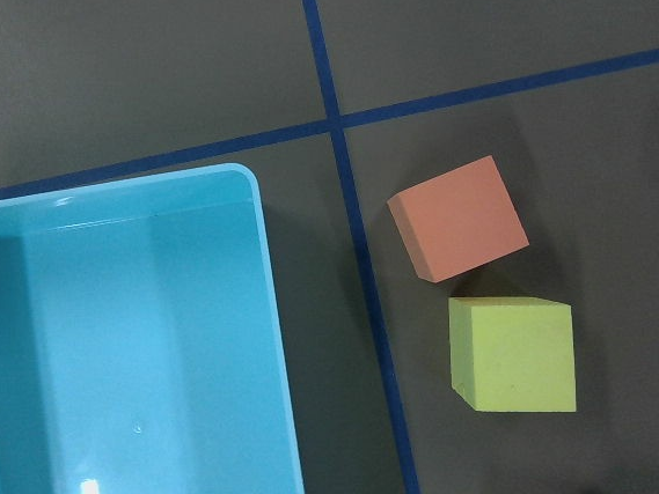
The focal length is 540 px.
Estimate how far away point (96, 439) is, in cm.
40.0
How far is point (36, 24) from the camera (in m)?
0.419
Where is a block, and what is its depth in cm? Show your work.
Location: (456, 221)
Endpoints: (438, 175), (476, 266)
Apparent span = sqrt((476 - 438)^2 + (266 - 175)^2) = 99 px
True span ≈ 6.1 cm
Distance from the camera = focal length * true span / apparent span = 540 * 6.1 / 99 = 33.3 cm
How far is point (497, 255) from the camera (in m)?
0.334
